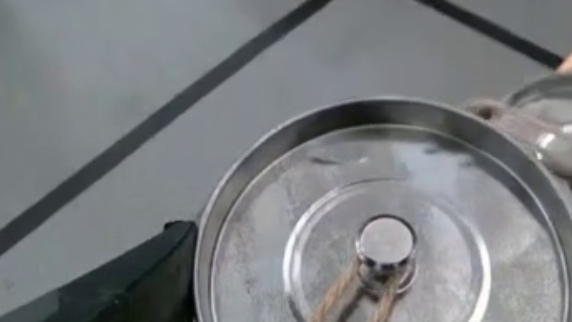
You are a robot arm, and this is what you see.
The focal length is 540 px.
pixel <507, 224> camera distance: 0.11 meters.
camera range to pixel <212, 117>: 1.61 meters.
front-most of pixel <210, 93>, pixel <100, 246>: Pixel <100, 246>.
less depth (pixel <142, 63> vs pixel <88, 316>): Pixel <88, 316>.
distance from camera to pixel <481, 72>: 1.60 meters.
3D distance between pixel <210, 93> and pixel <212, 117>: 0.09 meters.
